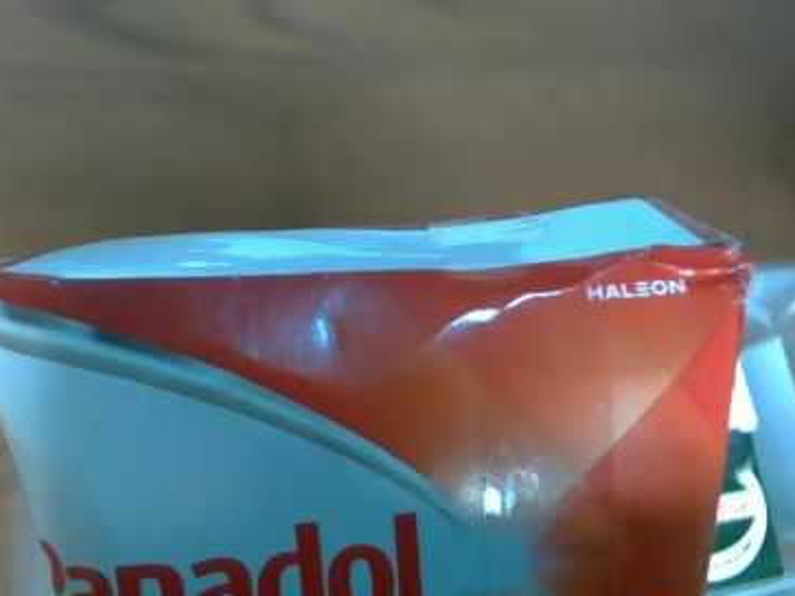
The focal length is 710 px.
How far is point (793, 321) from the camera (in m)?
0.409
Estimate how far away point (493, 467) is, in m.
0.063
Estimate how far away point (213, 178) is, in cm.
35.5
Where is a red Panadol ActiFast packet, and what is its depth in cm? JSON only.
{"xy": [364, 430], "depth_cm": 6.1}
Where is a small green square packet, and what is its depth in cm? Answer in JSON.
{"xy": [747, 564], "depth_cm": 30.6}
